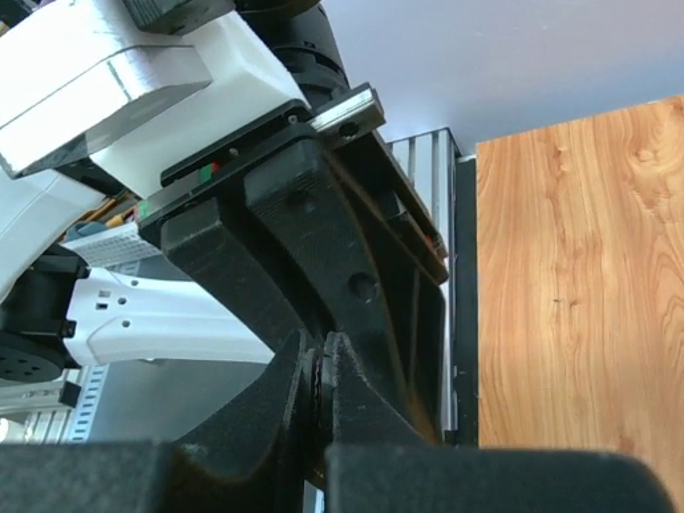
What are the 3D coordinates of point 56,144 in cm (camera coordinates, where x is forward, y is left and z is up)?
(11.8, 5.9, 2.3)

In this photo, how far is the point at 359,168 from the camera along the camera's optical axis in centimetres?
17.8

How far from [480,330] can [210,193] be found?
42.3cm

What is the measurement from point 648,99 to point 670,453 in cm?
37.6

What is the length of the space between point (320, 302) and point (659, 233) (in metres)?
0.439

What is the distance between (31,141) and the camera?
0.388 ft

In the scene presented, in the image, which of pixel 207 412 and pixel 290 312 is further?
pixel 207 412

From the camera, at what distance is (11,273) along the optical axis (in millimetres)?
332

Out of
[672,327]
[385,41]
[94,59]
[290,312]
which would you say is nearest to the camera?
[94,59]

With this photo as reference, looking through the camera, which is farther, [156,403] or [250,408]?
[156,403]

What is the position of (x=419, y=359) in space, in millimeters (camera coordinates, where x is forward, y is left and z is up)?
(187, -25, -34)

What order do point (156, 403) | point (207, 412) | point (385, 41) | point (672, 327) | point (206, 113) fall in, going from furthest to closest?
point (156, 403)
point (207, 412)
point (385, 41)
point (672, 327)
point (206, 113)

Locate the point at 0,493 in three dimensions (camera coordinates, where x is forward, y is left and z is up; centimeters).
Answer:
(3.2, 1.9, -1.3)

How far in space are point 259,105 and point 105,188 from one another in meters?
0.139

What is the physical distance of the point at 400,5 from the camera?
556mm

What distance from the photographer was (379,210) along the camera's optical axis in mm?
180

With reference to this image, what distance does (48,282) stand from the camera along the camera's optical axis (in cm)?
41.0

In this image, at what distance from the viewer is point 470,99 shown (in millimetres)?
644

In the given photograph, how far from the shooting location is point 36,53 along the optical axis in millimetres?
114

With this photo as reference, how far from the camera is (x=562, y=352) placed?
491mm

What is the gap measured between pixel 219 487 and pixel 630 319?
50.5cm

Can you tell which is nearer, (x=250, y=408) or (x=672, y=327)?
(x=250, y=408)

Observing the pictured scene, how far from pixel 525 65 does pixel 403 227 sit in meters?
0.484
